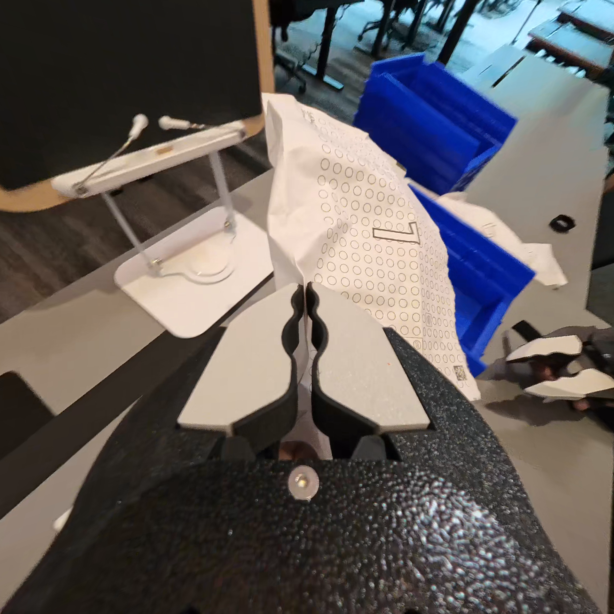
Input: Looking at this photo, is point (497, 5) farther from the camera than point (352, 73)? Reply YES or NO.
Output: YES
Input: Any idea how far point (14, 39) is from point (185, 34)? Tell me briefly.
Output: Somewhere around 13.2 centimetres.
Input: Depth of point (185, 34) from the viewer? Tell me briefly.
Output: It's 24.6 centimetres away.
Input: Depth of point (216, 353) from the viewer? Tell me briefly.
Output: That's 8.3 centimetres.
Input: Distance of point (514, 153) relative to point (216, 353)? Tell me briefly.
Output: It's about 133.1 centimetres.
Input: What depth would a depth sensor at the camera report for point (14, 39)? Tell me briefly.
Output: Depth: 18.1 centimetres.
